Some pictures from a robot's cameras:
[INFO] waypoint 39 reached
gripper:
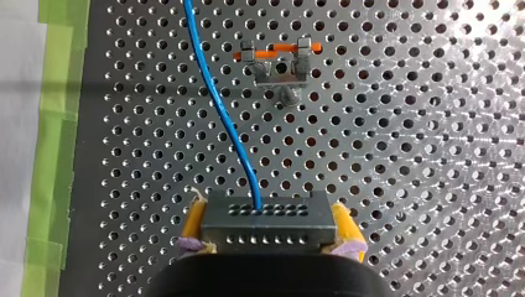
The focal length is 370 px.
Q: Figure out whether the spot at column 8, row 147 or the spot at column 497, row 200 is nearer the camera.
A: the spot at column 497, row 200
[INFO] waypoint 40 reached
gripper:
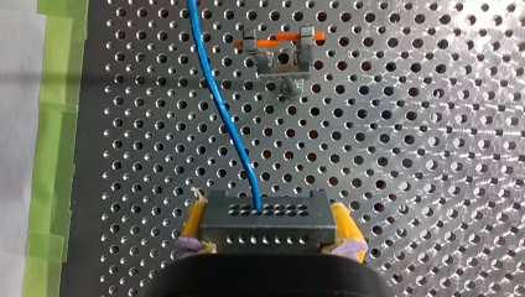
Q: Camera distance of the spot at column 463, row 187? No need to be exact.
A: 31 cm
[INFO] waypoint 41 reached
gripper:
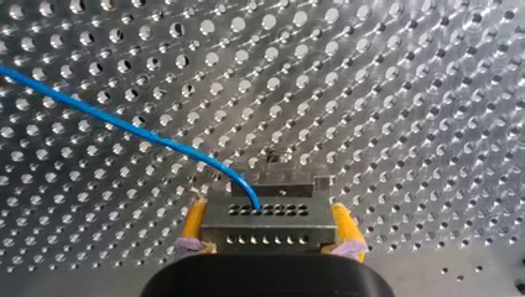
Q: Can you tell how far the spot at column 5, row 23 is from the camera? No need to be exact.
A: 25 cm
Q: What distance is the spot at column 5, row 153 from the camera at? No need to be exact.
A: 29 cm
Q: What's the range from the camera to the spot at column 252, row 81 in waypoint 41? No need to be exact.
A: 27 cm
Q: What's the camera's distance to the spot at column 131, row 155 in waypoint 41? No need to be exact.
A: 29 cm
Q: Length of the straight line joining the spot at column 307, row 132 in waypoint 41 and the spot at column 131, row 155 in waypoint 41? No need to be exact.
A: 14 cm
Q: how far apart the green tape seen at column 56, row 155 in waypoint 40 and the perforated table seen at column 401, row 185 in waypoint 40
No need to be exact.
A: 31 cm
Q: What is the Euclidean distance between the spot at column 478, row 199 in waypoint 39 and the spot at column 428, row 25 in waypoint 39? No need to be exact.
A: 15 cm
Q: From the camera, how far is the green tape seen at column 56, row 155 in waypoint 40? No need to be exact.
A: 35 cm
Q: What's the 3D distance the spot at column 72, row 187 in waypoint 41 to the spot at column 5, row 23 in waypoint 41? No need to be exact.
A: 13 cm
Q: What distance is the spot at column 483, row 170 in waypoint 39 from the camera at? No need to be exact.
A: 31 cm
